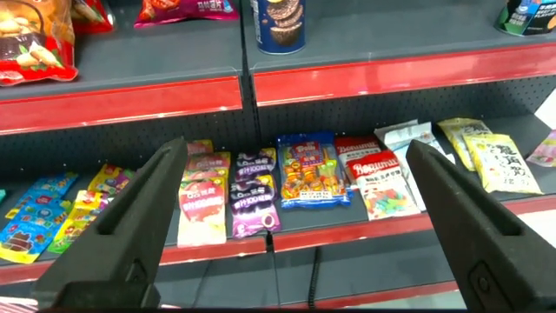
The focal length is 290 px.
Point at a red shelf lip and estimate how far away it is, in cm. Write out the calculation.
Location: (413, 73)
Edge pixels: (404, 57), (407, 89)
Apparent size = √((407 − 404)² + (89 − 57)²) = 32 px
Actual size ≈ 4.1 cm
Distance = focal length × actual size / apparent size = 290 × 4.1 / 32 = 37.2 cm
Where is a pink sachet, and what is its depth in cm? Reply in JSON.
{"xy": [161, 13], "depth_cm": 46.7}
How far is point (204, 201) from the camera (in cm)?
68.8
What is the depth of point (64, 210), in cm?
77.5
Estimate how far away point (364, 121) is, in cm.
84.6
